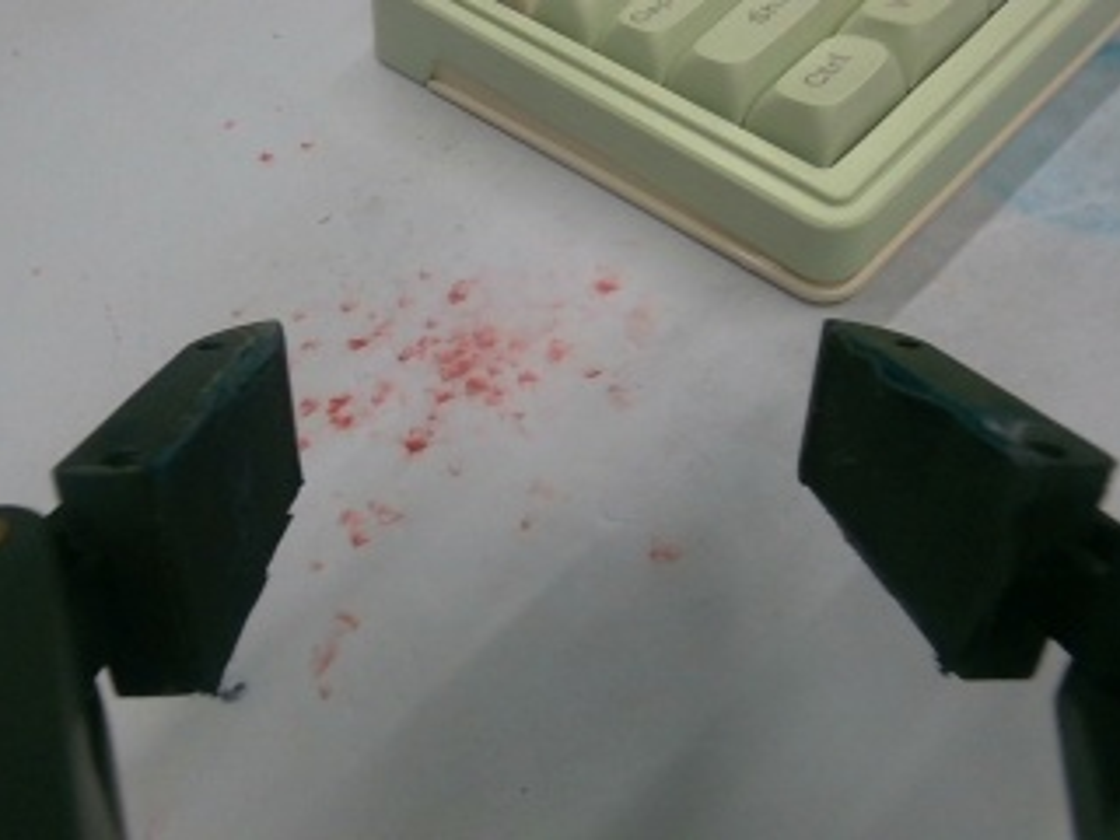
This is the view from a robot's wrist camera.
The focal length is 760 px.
Give me the width of the Ctrl key at (838,92), please.
A) 3.3 cm
B) 7.1 cm
C) 2.3 cm
D) 4.8 cm
C) 2.3 cm
